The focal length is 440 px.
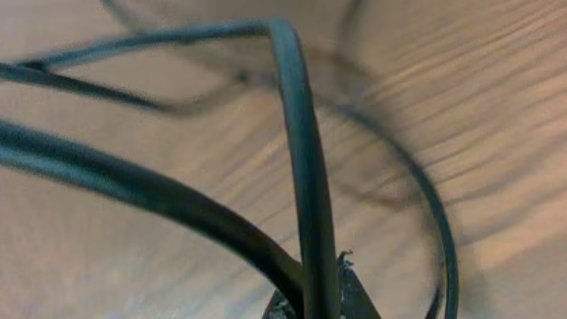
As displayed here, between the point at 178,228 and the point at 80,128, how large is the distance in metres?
0.074

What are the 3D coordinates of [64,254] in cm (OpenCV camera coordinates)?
(-11.3, 4.9, 23.3)

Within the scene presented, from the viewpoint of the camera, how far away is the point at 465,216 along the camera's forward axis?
24.0cm

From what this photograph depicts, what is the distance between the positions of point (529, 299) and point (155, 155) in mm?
220

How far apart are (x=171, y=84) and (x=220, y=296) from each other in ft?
0.380

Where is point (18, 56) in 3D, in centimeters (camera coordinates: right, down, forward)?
(-14.1, -5.5, 24.0)

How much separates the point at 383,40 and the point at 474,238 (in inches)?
4.80

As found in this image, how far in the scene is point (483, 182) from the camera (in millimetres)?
242

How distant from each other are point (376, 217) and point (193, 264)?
10.1cm

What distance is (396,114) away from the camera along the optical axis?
24.3cm

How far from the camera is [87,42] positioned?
0.242 metres

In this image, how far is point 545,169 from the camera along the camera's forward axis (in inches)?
9.58

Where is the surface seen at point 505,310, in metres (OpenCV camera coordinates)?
(0.123, 0.083, 0.237)

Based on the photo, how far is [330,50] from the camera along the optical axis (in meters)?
0.245

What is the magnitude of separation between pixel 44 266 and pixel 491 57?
26.9cm

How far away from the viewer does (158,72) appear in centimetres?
24.1

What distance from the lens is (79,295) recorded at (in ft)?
0.760

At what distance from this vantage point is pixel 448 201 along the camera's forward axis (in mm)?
240
